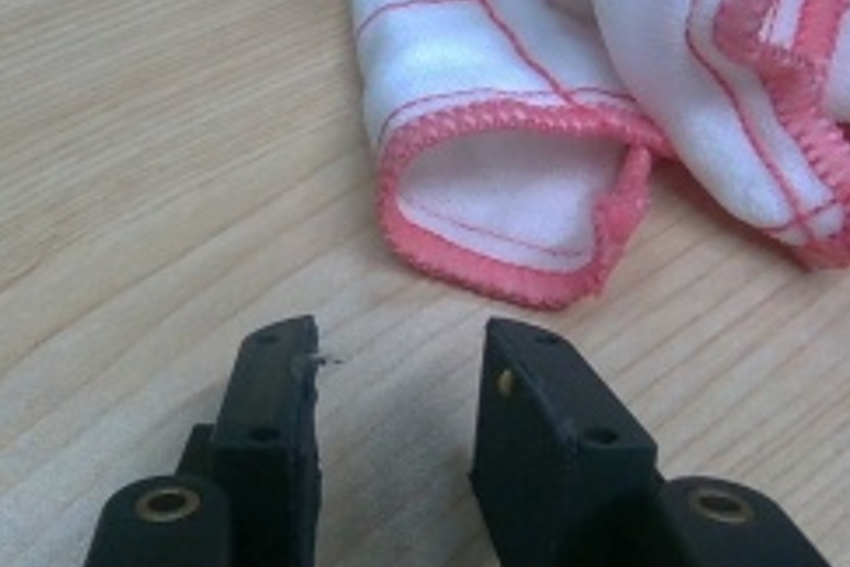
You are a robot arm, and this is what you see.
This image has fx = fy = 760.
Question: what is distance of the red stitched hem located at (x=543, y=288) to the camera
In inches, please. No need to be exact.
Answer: 5 inches

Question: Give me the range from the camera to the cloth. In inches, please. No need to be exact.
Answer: 5 inches

